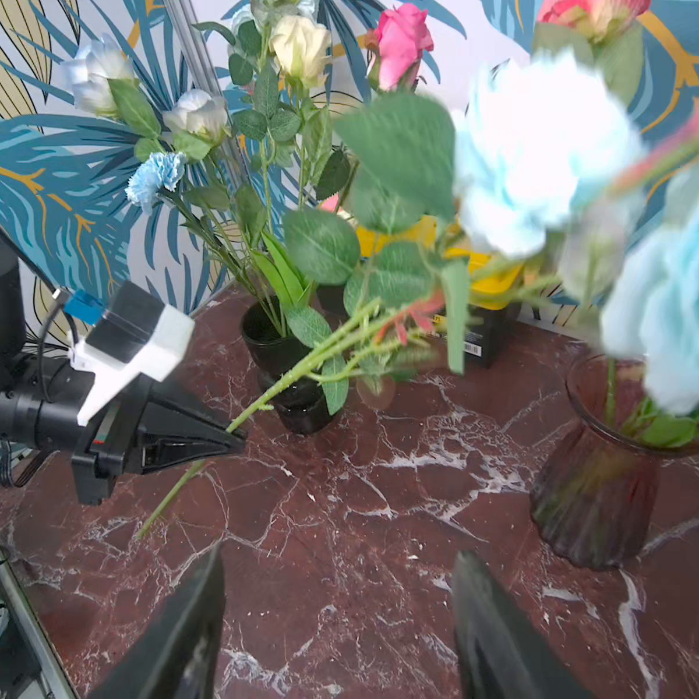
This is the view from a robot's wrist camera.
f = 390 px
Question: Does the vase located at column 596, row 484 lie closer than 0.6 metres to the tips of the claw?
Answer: yes

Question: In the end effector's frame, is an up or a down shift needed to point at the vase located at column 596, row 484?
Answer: down

